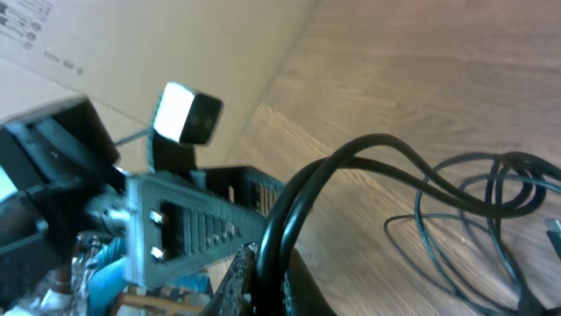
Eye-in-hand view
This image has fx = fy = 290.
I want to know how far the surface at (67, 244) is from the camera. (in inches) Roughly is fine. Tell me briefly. The surface at (67, 244) appears at a camera distance of 9 inches.
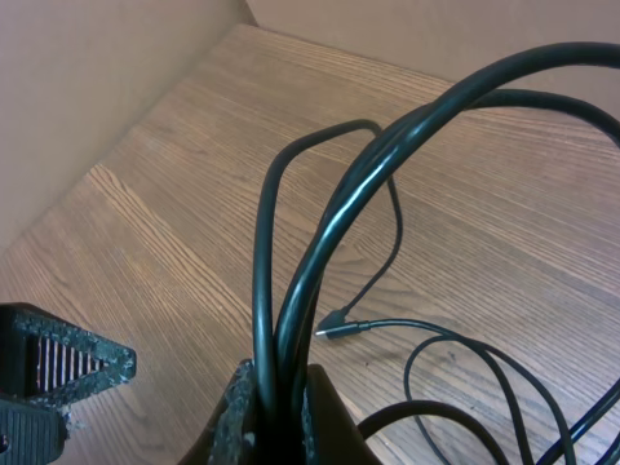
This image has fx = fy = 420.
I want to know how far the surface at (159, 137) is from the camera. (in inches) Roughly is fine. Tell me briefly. The surface at (159, 137) appears at a camera distance of 28 inches.
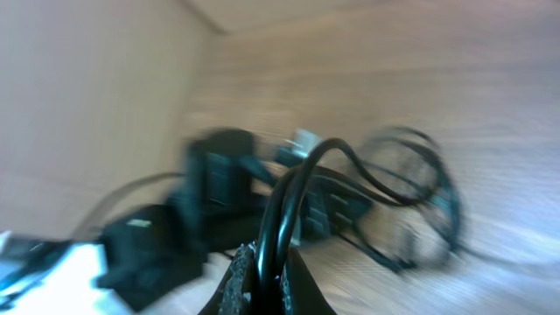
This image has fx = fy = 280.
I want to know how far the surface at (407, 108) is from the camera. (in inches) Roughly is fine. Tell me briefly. The surface at (407, 108) appears at a camera distance of 18 inches.
